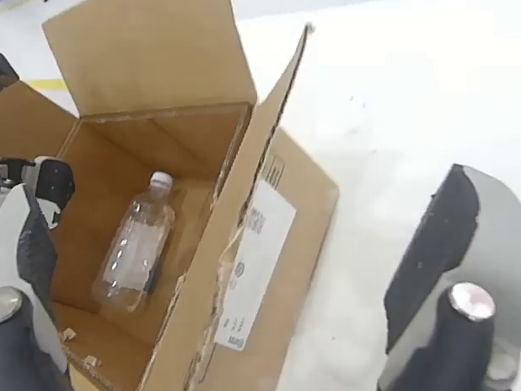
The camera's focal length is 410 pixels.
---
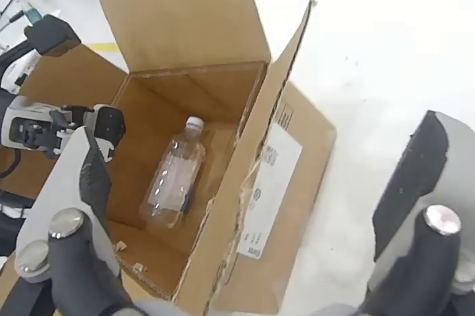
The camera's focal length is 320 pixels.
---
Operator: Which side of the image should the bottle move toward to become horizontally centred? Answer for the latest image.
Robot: Right.
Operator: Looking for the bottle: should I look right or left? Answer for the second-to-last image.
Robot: Left.
